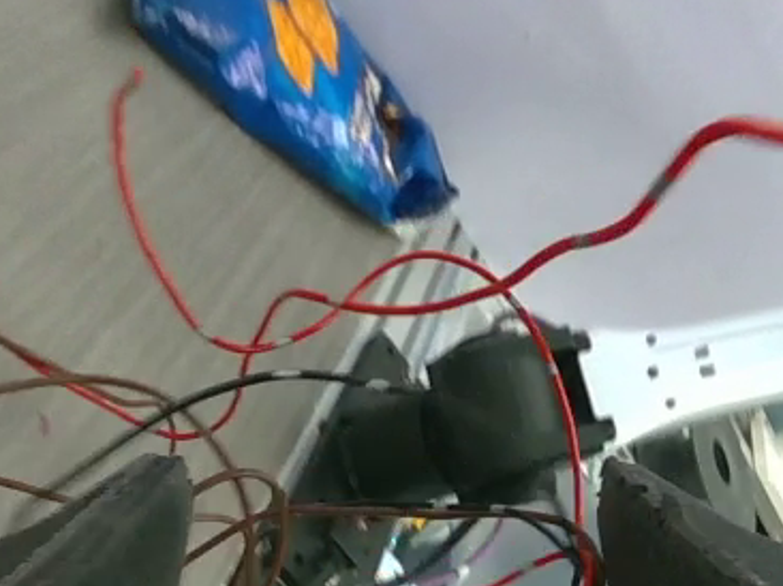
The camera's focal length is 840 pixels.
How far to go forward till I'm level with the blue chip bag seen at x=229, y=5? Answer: Approximately 390 mm.
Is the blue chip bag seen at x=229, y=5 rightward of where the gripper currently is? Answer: No.
